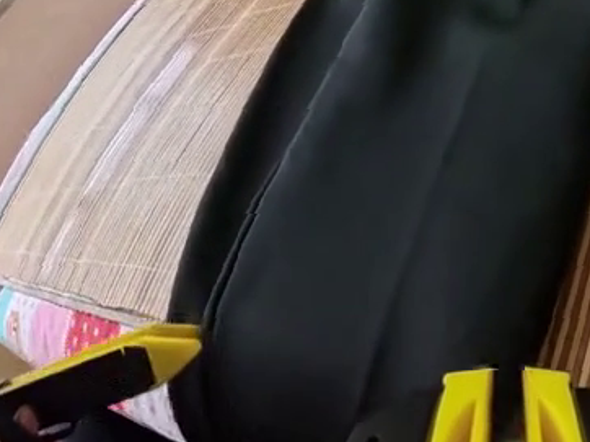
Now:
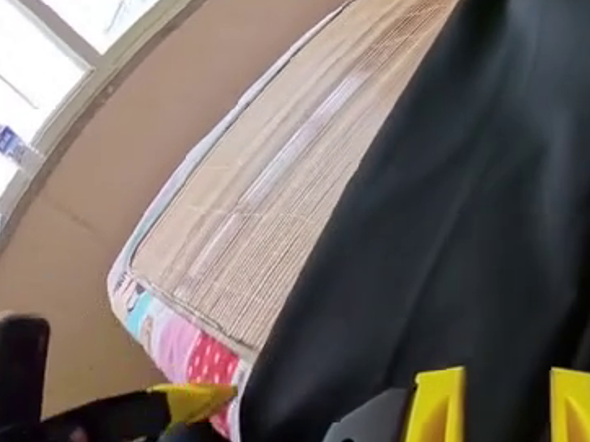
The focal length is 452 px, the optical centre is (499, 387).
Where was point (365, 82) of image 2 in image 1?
[203, 46]
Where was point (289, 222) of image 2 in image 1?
[147, 189]
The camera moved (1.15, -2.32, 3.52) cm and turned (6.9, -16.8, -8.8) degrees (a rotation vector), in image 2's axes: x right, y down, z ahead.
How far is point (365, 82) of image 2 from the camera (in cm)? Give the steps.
Same point in image 1: (203, 46)
Lens distortion: too large to triangulate
Depth by eye ≈ 51.7 cm
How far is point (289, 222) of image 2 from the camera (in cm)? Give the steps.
Same point in image 1: (147, 189)
Lens distortion: too large to triangulate
Depth by eye ≈ 40.5 cm
